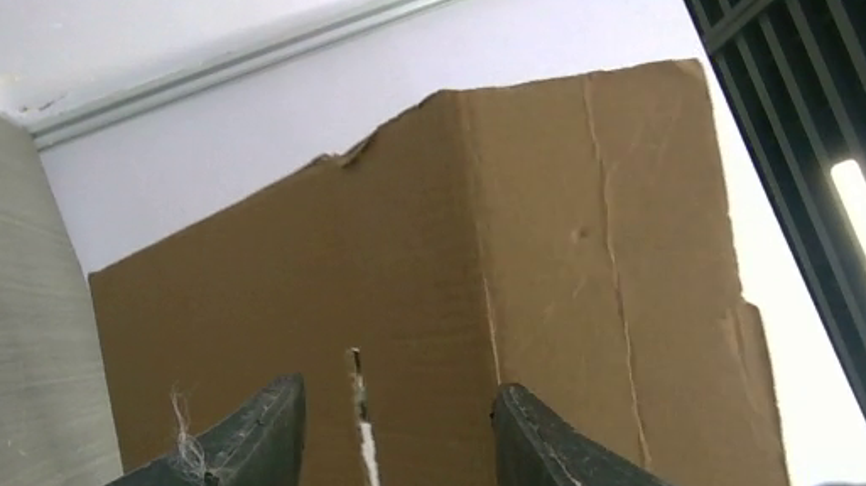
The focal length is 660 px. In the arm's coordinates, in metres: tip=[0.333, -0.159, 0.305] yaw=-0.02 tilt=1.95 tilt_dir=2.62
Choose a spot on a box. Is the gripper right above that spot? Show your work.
Box: at (530, 233)
Spot straight below the gripper: (392, 383)
Offset right in the picture ≈ -0.020 m, after correcting for the viewing angle (in raw pixels, the point is right of the landing spot)
Offset up in the picture ≈ 0.002 m
Picture right, in the arm's axes = (cos(yaw), sin(yaw)) = (cos(-0.02), sin(-0.02)) = (1.000, -0.020)
Picture up, in the arm's axes = (-sin(yaw), cos(yaw)) = (0.020, 1.000)
Move = offset right × picture right + offset up × picture up = -0.020 × (1.000, -0.020) + 0.002 × (0.020, 1.000) = (-0.020, 0.002) m
Target = tip + move = (0.333, -0.159) + (-0.020, 0.002) = (0.313, -0.157) m
Length of the move = √((-0.020)² + 0.002²) = 0.02010 m
Lined up (within 0.02 m)? 0.02010 ≥ 0.02, so no
